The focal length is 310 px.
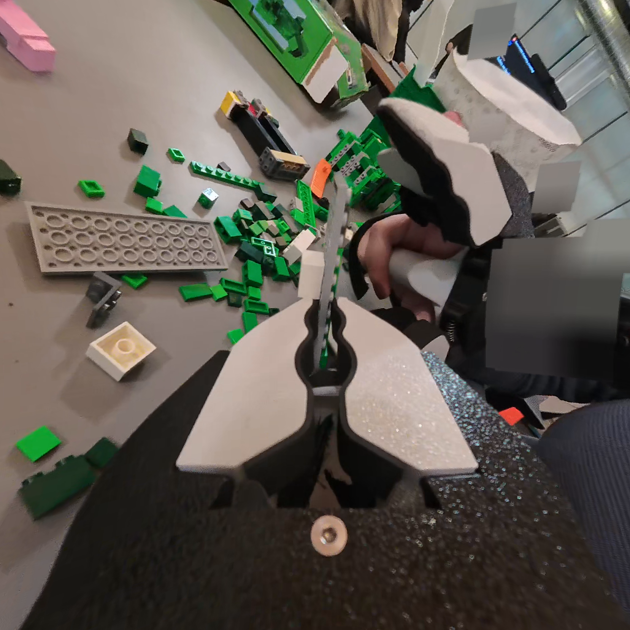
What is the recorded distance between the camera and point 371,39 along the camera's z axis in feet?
5.79

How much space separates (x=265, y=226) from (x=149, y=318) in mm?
113

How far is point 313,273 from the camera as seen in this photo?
0.13 metres

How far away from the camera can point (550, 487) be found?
0.189 ft

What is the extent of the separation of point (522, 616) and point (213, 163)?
0.28m

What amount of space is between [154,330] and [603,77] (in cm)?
717.5

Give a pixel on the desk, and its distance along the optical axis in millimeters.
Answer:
(79, 108), 182 millimeters

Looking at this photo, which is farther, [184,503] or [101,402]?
[101,402]

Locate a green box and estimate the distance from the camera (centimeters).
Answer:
(284,25), 42.6 centimeters

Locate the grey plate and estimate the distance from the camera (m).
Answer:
(332, 258), 0.119 m

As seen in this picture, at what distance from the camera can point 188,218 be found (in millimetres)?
177

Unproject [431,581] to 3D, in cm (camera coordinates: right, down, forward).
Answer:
(1.7, 3.9, 4.3)

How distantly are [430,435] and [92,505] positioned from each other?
69 mm

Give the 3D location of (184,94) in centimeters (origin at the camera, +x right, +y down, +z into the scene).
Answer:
(-10.6, -18.1, 26.0)

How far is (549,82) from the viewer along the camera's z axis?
4307 millimetres

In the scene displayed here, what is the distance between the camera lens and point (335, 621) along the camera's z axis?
1.57 inches

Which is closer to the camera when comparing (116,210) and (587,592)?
(587,592)

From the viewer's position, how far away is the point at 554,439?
27.3 centimetres

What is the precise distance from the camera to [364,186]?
1.155ft

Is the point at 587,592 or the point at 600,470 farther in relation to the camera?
the point at 600,470

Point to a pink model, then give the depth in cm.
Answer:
(8, 29), 16.0 cm
